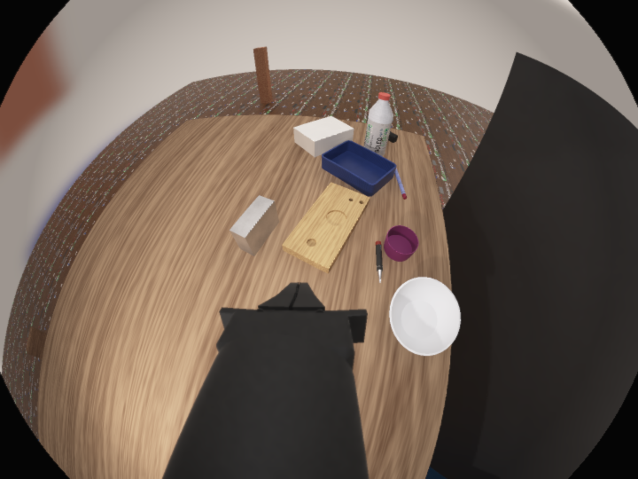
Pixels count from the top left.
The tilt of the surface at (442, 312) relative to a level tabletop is 39°.
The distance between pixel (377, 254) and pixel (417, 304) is 12.1cm.
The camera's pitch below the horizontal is 57°.
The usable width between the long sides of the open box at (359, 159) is 11.2cm.
